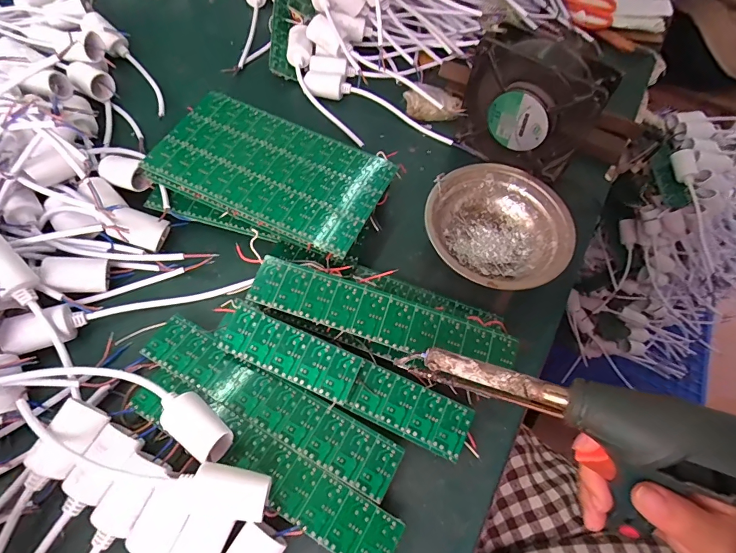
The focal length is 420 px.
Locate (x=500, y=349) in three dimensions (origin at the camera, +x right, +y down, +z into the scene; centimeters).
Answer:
(9.9, 5.5, 31.2)

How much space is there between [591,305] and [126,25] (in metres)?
0.862

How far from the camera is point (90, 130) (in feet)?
1.394

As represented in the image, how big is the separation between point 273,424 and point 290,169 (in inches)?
8.54

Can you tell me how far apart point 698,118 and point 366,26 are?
0.520m

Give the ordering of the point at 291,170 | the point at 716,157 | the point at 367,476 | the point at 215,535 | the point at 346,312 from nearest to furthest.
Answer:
the point at 215,535 < the point at 367,476 < the point at 346,312 < the point at 291,170 < the point at 716,157

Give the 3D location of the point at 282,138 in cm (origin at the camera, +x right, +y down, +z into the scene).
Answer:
(-8.1, -13.0, 39.1)

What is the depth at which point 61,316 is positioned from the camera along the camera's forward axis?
313 millimetres

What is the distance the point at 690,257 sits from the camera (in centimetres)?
73.3

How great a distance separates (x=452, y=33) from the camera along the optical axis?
20.47 inches

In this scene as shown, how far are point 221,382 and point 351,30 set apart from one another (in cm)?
42.3

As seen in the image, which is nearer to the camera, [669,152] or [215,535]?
[215,535]

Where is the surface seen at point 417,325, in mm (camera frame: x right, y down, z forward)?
(37, 37, 312)

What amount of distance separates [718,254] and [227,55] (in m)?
0.913

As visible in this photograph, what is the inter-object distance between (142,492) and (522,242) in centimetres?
36.2

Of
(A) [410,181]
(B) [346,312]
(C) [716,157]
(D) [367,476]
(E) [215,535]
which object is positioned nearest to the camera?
(E) [215,535]

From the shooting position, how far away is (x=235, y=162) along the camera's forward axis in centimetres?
37.6

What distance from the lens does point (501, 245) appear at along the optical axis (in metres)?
0.396

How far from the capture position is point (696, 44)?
2.791 feet

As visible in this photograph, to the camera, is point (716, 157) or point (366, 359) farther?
point (716, 157)

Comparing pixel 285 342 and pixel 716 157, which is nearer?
pixel 285 342

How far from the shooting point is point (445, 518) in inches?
11.19

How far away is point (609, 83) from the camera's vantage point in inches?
14.06
